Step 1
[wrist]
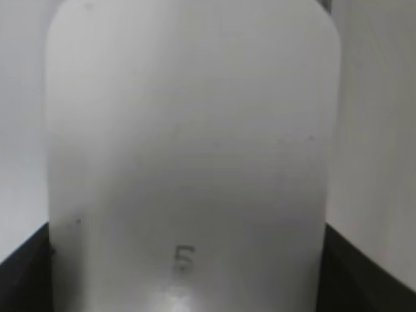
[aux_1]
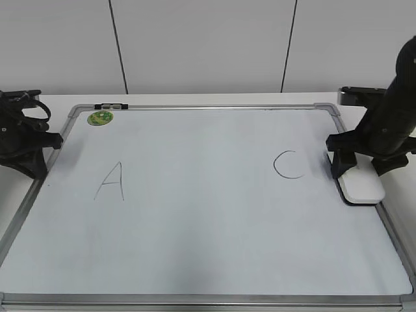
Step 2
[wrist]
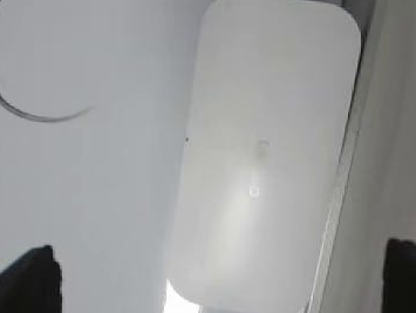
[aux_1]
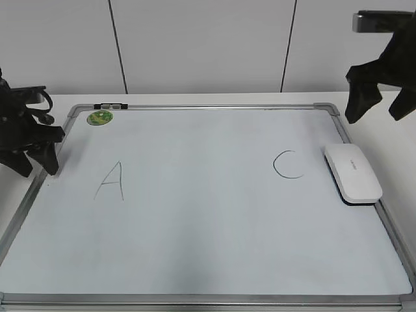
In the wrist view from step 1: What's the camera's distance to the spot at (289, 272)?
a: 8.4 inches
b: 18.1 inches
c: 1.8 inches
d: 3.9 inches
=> d: 3.9 inches
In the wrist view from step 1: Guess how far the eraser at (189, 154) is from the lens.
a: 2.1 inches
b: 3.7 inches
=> b: 3.7 inches
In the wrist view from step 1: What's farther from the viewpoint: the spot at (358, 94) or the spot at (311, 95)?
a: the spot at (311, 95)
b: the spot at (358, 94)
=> b: the spot at (358, 94)
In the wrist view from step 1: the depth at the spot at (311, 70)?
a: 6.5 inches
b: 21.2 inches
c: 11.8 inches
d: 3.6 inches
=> d: 3.6 inches
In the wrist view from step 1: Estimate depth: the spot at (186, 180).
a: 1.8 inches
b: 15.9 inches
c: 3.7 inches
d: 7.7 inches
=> c: 3.7 inches
